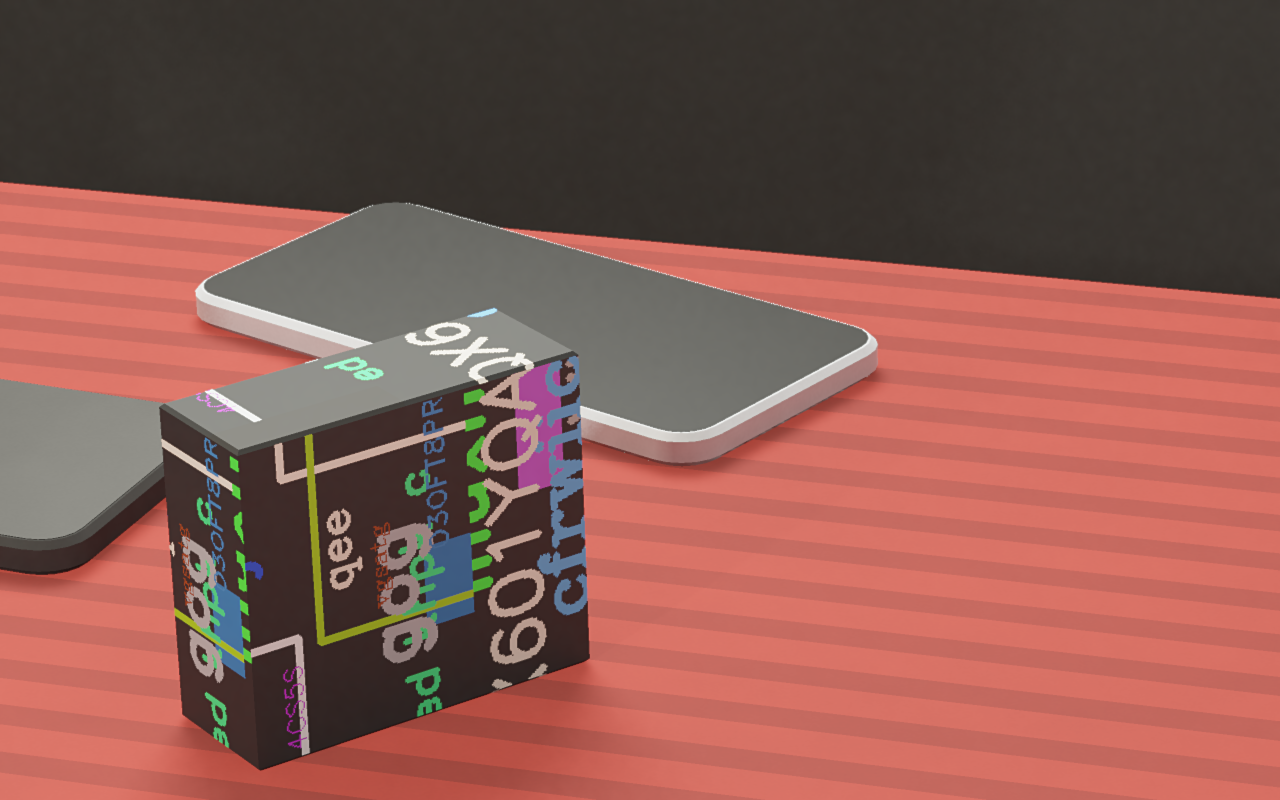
From the viewpoint of this photo, the phone at (621, 319) is 44.6 inches away.
From the lens, the box at (376, 535) is about 37.3 inches away.
Comparing the spot at (1234, 178) with the spot at (308, 355), the object at greater depth is the spot at (1234, 178).
The distance separating the box at (376, 535) and the phone at (621, 319) is roughly 7.8 inches.
From the viewpoint of this photo, the spot at (658, 313) is 44.7 inches away.
